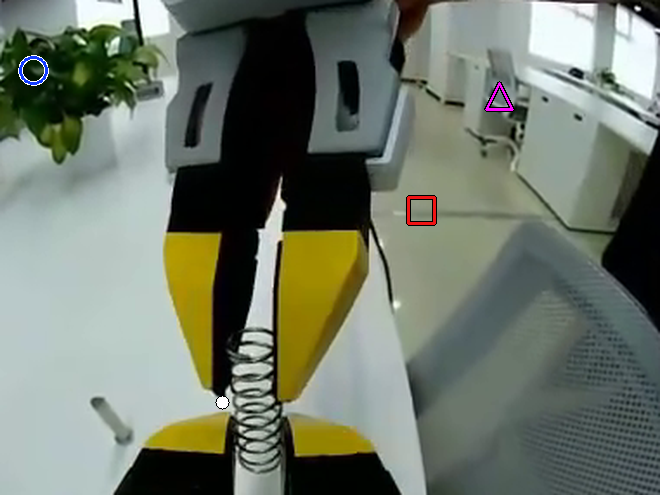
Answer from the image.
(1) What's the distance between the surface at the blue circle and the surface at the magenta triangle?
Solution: 3.12 m.
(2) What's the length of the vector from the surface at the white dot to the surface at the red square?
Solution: 2.02 m.
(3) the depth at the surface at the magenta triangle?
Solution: 2.66 m.
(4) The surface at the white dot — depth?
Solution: 0.27 m.
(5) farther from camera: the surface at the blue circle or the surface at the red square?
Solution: The surface at the red square.
